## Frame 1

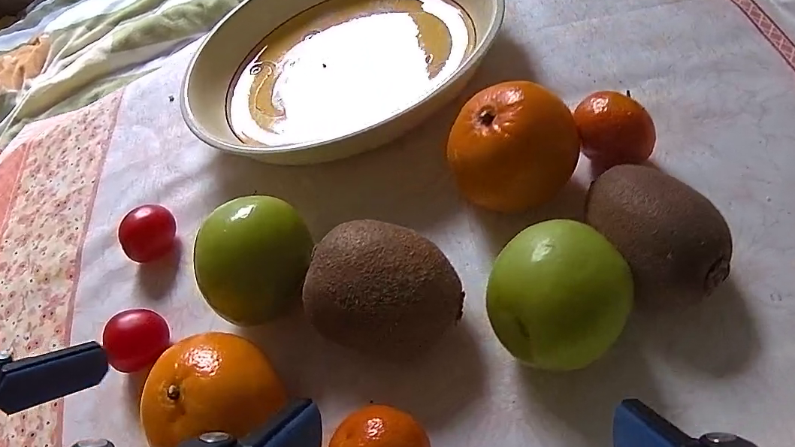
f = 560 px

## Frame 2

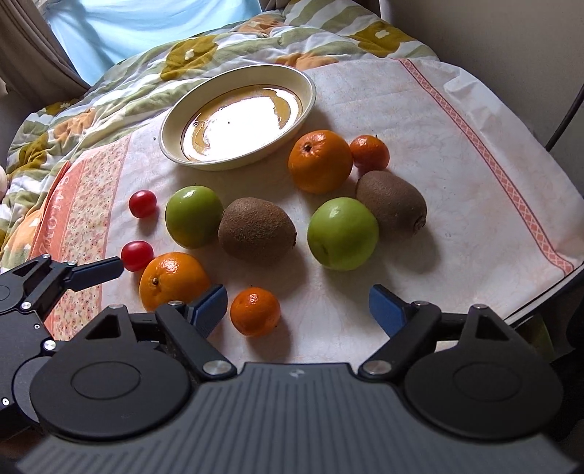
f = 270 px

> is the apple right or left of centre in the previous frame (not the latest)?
left
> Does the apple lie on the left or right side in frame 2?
left
